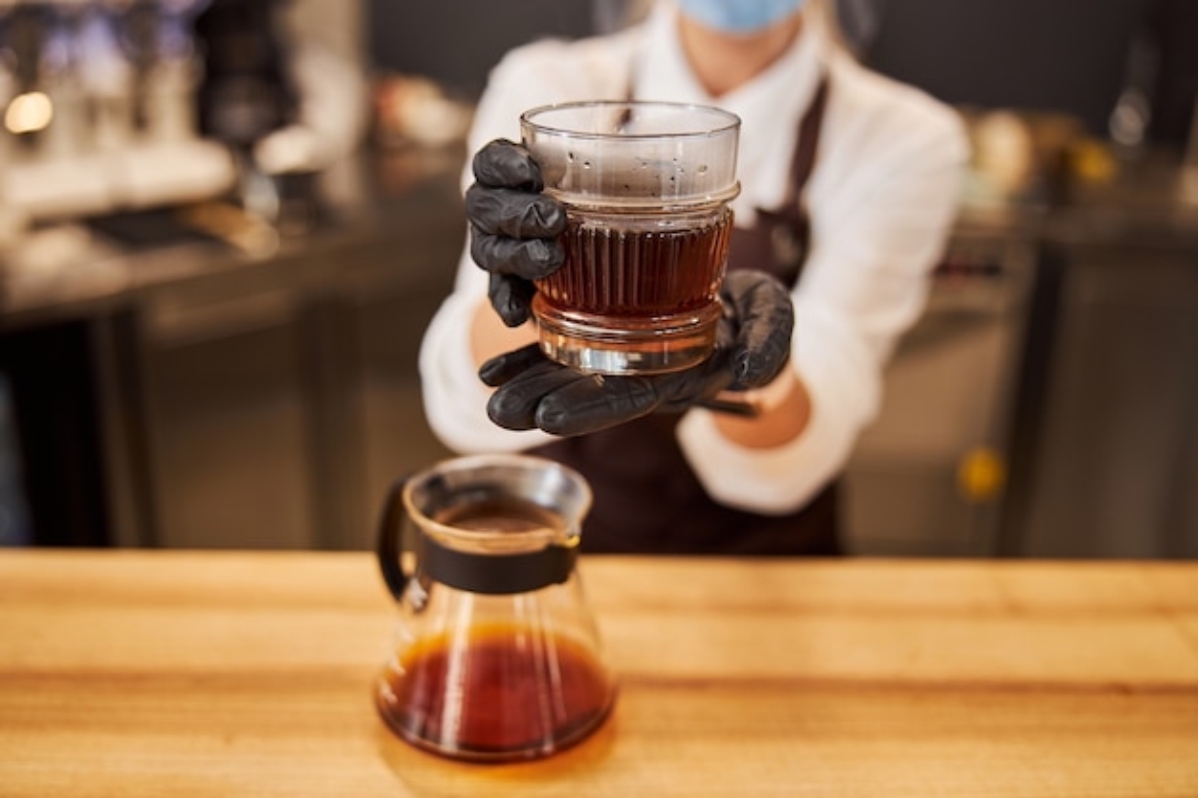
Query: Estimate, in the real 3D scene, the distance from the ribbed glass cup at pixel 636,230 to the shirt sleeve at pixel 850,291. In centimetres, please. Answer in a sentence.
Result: A string stretched from the ribbed glass cup at pixel 636,230 to the shirt sleeve at pixel 850,291 would measure 43.1 cm.
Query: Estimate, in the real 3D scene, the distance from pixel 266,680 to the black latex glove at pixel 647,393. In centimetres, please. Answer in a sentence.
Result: A string stretched from pixel 266,680 to the black latex glove at pixel 647,393 would measure 26.5 cm.
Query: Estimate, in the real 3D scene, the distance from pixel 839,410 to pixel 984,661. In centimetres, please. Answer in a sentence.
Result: A string stretched from pixel 839,410 to pixel 984,661 would measure 22.5 cm.
